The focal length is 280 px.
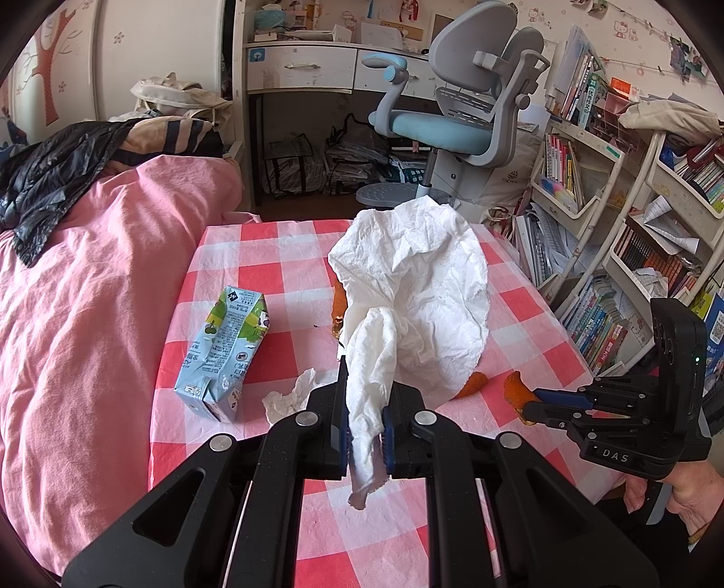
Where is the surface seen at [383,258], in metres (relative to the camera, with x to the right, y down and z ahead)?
(0.010, -0.015, 0.118)

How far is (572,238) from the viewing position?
769mm

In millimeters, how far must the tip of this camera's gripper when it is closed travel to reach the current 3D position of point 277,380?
144

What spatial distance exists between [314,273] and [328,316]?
70mm

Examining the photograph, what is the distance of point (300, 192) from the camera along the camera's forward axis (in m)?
1.344

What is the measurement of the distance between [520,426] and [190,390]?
0.300 meters

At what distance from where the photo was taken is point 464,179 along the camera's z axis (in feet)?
3.345

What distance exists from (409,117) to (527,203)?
551mm

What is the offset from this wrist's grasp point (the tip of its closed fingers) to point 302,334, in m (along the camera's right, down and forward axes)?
(-0.060, 0.007, 0.153)

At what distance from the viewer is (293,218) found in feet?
4.115

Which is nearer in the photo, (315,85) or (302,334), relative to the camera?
(302,334)

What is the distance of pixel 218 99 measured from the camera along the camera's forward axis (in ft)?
2.184

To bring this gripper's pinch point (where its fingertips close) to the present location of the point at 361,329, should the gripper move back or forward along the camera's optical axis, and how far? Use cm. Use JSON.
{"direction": "back", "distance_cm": 3.1}

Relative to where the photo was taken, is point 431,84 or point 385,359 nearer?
point 385,359

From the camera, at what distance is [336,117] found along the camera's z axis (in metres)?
1.358

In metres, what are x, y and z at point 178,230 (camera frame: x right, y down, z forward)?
(-0.275, -0.097, 0.351)

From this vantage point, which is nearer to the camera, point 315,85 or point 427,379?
point 427,379

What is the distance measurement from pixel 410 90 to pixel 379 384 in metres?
1.217

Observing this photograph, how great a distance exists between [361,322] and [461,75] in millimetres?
739

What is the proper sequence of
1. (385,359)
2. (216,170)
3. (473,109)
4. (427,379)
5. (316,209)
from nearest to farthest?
1. (385,359)
2. (427,379)
3. (216,170)
4. (473,109)
5. (316,209)

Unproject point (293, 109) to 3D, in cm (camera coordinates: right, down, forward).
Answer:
(-36.8, -103.0, 127.8)

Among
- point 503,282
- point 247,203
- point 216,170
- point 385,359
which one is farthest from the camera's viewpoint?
point 247,203

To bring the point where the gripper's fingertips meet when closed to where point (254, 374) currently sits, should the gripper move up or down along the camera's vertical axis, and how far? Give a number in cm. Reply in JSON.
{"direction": "down", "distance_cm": 4.1}

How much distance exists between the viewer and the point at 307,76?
792 mm

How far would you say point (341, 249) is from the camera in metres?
0.124

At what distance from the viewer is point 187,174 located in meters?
0.431

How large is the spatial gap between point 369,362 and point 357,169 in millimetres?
1436
